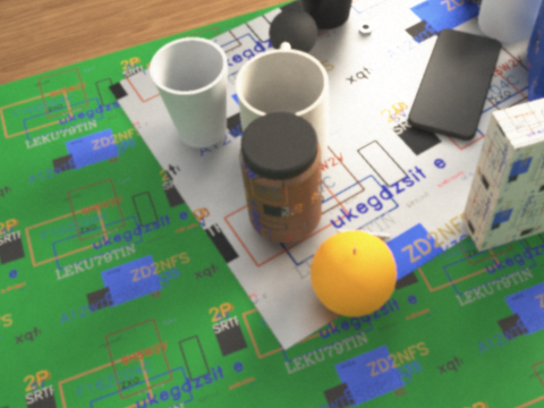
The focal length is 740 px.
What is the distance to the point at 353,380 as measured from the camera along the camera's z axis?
2.158ft

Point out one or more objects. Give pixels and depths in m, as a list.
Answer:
- phone (455, 84): 0.826 m

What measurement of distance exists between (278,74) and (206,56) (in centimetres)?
7.7

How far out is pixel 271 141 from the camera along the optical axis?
65.3 cm

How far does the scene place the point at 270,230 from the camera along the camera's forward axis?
716 mm

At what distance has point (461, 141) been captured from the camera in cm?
79.2

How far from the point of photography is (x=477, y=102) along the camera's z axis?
80.9cm

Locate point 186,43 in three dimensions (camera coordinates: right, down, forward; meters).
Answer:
(-0.088, -0.165, 0.761)

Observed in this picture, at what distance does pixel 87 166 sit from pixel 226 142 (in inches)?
5.92

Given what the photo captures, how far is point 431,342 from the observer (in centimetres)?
67.2

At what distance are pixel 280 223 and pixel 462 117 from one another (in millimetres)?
251

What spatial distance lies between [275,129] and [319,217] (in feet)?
0.38

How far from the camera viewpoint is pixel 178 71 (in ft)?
2.57

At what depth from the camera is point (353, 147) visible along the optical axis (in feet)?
2.61

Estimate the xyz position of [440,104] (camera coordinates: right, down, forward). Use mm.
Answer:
(186, -110, 811)
